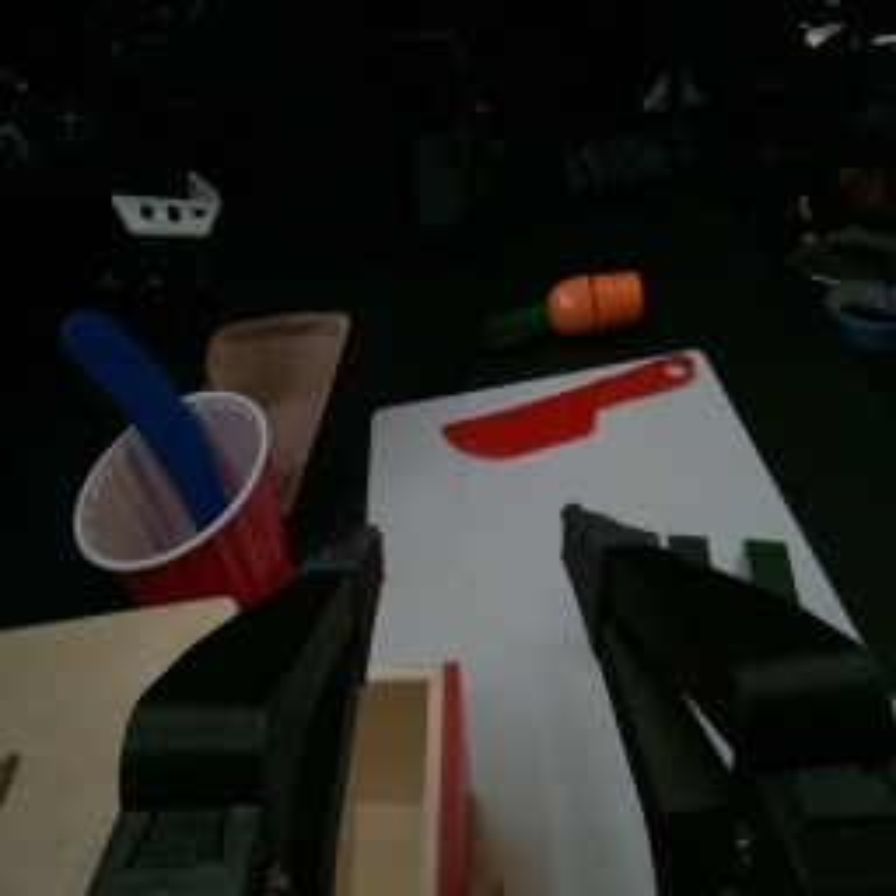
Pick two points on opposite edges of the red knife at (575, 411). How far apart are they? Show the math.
Real size ≈ 17.0 cm
Edge pixels: (458, 448), (692, 375)
Apparent size = sqrt((692 - 458)^2 + (448 - 375)^2) = 245 px
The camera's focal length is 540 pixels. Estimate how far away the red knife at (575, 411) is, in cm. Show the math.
Distance from the camera = focal length * real size / apparent size = 540 * 17.0 / 245 = 37.5 cm
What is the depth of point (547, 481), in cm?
34.7
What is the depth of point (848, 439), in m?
0.329
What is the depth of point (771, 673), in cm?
7.3
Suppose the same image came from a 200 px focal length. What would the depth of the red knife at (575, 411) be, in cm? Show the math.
Distance from the camera = focal length * real size / apparent size = 200 * 17.0 / 245 = 13.9 cm
